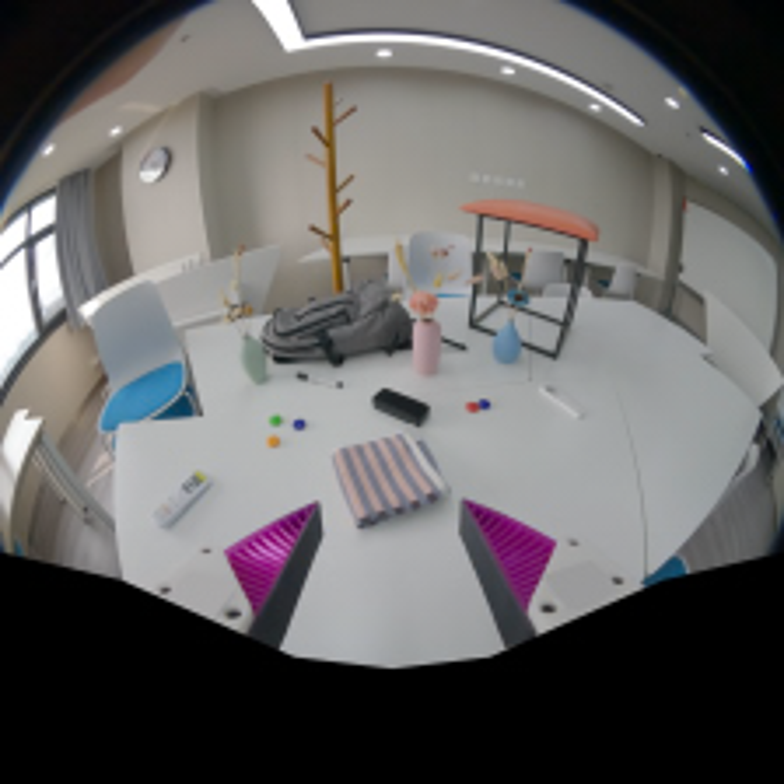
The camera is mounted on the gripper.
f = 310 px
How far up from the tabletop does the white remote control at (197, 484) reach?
About 2.7 centimetres.

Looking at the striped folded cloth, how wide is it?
About 16.4 centimetres.

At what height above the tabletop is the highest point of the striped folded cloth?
About 4.0 centimetres.

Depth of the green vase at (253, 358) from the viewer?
About 77.1 centimetres.

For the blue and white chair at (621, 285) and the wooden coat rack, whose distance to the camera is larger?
The blue and white chair.

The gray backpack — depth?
About 87.2 centimetres.

